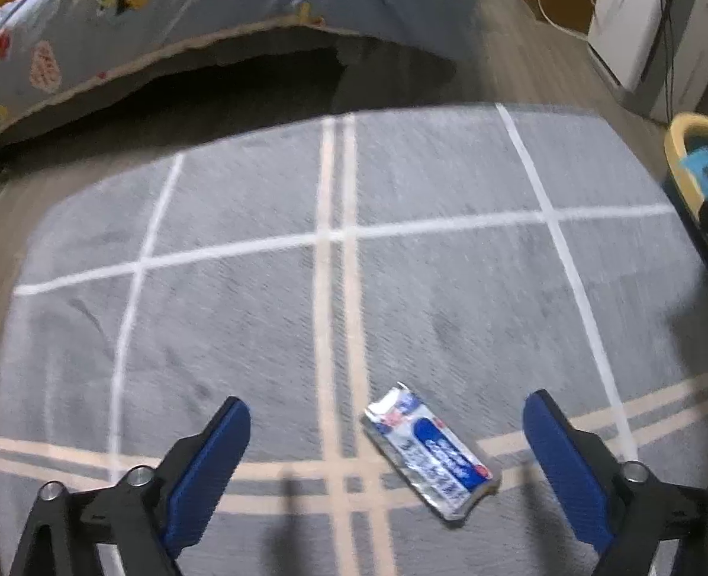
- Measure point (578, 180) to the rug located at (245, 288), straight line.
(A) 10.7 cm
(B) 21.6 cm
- (B)
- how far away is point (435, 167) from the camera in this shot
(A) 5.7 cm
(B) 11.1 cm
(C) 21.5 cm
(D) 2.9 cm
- (C)
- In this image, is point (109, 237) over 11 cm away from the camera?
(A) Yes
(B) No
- (A)
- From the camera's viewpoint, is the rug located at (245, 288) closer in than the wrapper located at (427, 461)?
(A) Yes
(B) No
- (B)
